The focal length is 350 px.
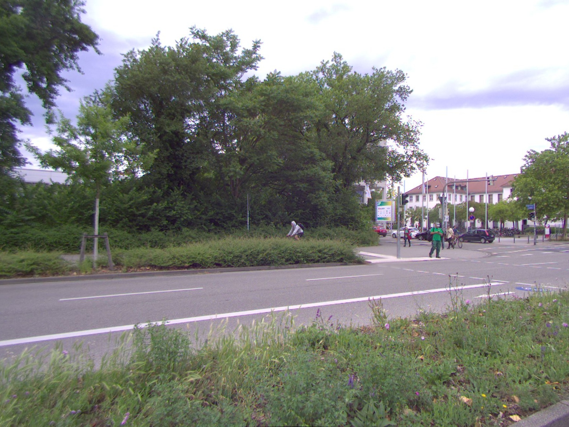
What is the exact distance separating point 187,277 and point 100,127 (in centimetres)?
491

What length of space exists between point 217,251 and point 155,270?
7.20ft

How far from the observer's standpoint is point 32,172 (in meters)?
47.4

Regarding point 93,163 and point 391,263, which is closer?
point 93,163

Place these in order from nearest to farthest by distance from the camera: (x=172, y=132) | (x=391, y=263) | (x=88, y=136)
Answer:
(x=88, y=136)
(x=391, y=263)
(x=172, y=132)

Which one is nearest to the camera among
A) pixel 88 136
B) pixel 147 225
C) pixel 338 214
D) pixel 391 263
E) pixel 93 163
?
pixel 93 163

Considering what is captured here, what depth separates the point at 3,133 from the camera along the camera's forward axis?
1253 inches

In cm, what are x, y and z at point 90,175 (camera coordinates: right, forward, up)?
(-564, 1049, 107)

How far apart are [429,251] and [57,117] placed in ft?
55.7

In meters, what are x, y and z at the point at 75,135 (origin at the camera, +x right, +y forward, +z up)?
(-6.55, 11.30, 2.34)

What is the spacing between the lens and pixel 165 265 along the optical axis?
1168cm

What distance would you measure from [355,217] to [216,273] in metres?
16.3

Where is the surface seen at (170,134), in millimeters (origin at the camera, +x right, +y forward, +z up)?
(-6178, 19353, 4126)

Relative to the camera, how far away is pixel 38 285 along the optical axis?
8894 mm

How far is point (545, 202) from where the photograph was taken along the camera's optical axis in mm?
37091

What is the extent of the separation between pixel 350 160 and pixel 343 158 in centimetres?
92

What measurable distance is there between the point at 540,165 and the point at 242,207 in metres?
38.5

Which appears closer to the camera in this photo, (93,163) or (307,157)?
(93,163)

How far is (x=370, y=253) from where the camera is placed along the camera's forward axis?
17877 mm

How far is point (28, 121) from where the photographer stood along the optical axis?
115 feet

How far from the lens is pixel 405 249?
67.9 ft

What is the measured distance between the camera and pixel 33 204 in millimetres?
16215

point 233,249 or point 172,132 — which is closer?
point 233,249
